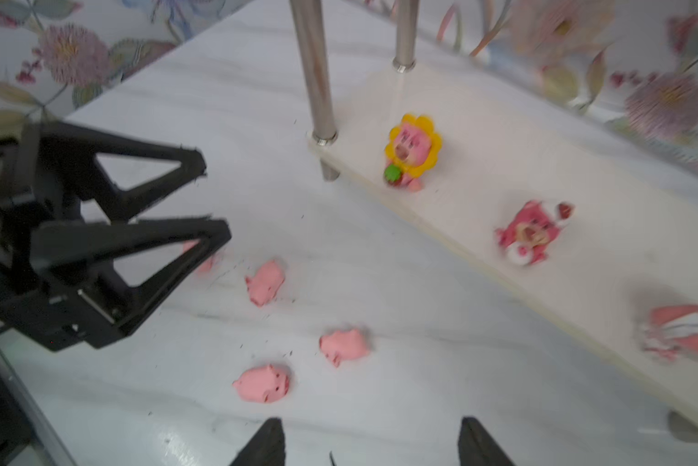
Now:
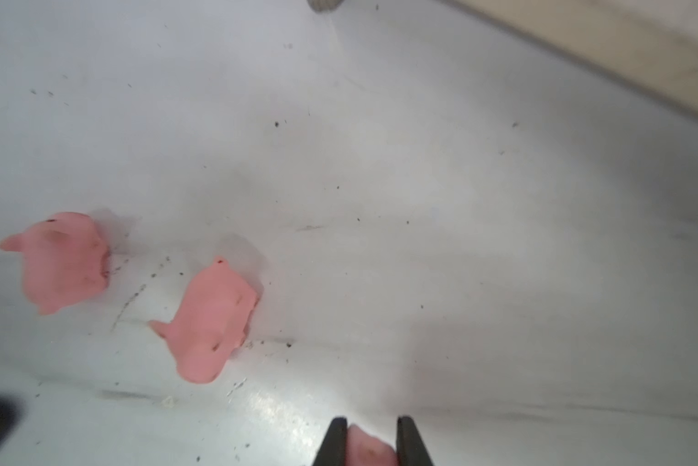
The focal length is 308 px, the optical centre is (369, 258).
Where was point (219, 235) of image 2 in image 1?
[269, 255]
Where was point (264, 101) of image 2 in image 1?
[299, 207]
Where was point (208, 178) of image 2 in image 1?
[269, 232]
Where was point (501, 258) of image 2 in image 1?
[382, 277]
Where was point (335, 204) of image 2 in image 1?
[322, 250]
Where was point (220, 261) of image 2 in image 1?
[273, 261]
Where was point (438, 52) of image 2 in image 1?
[369, 203]
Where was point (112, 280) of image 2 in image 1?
[214, 267]
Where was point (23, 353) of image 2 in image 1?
hidden
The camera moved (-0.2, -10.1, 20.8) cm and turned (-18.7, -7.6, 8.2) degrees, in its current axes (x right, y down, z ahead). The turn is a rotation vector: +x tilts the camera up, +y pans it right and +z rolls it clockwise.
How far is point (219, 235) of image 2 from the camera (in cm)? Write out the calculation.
Match in image 1: (269, 255)
Lens distortion: small
Without the rotation = (269, 255) rotated by (18.7, 7.6, -8.2) degrees = (302, 165)
Shift in x = 302 - 219 = 83 px
Pixels from centre = 302 - 369 = -67 px
Depth = (focal length · move right - pixels from centre · move ahead) / shift = (308 · (-0.2) - (-67) · 20.8) / 83 = (-61.6 - (-1393.6)) / 83 = 1332 / 83 = 16.0 cm
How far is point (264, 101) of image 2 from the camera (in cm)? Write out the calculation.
Match in image 1: (299, 207)
Lens distortion: small, but non-square pixels can throw off triangulation
Estimated depth ≈ 16.4 cm
